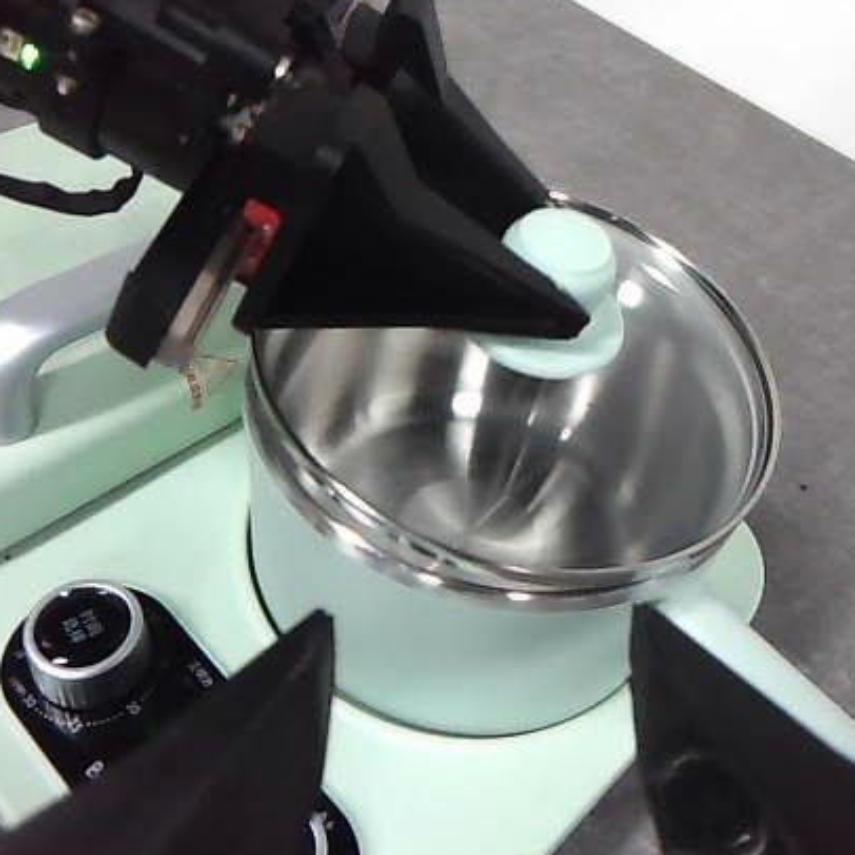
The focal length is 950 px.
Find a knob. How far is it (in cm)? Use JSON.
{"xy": [87, 637], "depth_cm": 27.7}
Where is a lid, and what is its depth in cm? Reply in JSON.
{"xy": [474, 476], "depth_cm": 32.5}
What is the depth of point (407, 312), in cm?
22.6
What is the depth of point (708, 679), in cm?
9.9
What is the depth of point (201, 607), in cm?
31.2
